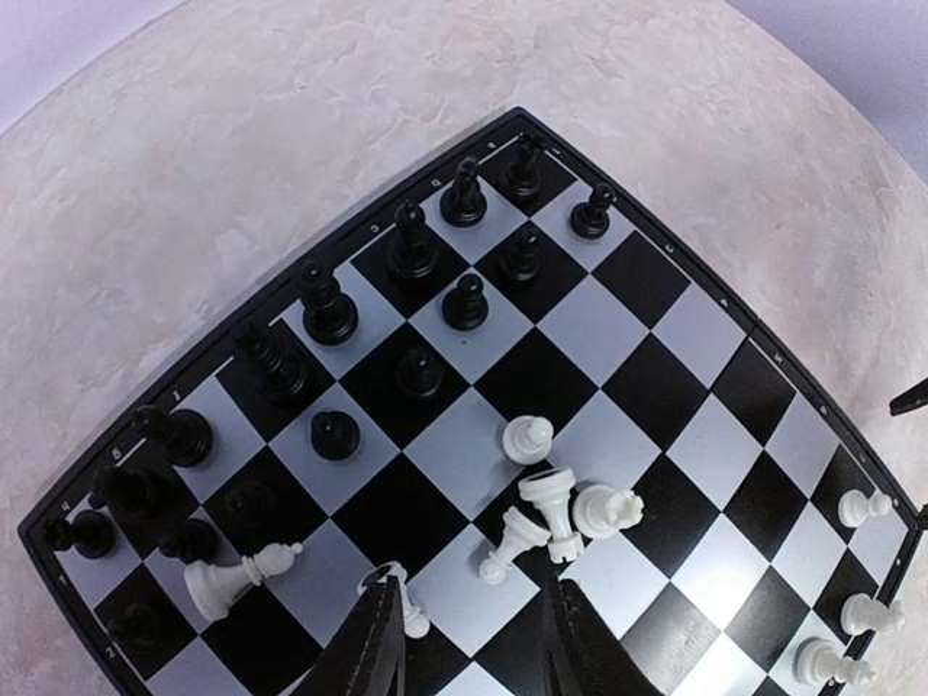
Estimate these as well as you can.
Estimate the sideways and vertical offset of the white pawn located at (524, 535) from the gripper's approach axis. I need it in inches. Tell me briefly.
You'd move 0.6 in right and 1.0 in down.
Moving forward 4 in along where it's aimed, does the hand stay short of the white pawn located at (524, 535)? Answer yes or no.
no
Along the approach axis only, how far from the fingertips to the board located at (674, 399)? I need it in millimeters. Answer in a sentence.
Measured along the approach axis, the fingertips are short of the board located at (674, 399) by 86 mm.
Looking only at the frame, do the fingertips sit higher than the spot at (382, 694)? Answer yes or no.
Yes.
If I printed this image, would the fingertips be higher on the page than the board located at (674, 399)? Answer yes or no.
No.
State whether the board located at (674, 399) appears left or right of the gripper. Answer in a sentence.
To center on the board located at (674, 399), the arm must translate right.
